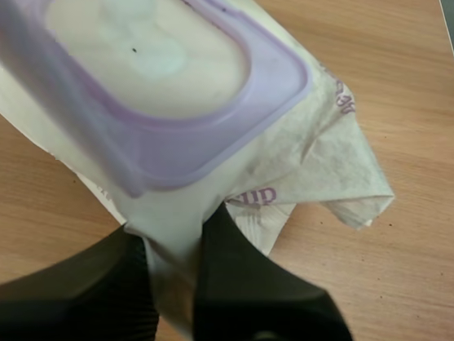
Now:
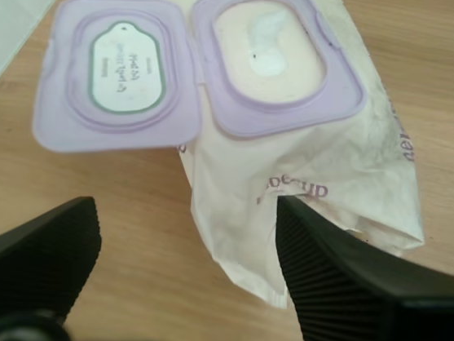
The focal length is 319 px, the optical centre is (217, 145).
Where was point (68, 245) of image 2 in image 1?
on the gripper
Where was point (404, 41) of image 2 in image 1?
[293, 13]
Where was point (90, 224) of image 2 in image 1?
on the gripper
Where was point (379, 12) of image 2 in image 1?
out of view
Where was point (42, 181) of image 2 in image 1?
out of view
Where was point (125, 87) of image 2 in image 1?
out of view
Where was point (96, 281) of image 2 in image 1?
out of view
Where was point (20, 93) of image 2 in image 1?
out of view
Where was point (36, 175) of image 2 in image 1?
out of view
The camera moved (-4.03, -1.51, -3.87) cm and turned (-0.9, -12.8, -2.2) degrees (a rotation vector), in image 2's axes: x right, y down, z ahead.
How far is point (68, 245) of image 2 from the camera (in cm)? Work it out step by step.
Match in image 1: it moves with the camera, so can't triangulate
Depth: about 9.5 cm
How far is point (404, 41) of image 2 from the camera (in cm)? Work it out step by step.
Match in image 1: (293, 13)
Lens distortion: small
Without the rotation = (293, 13) rotated by (0.9, 12.8, 2.2) degrees = (381, 0)
Disparity in y = 0 - 41 = -41 px
Pixels from centre = 0 - 145 = -145 px
Depth = (focal length * move down - pixels from centre * move ahead) / disparity = (319 * (-1.51) - (-145) * (-3.87)) / (-41) = (-481.69 - 561.15) / (-41) = -1042.84 / (-41) = 25.4 cm
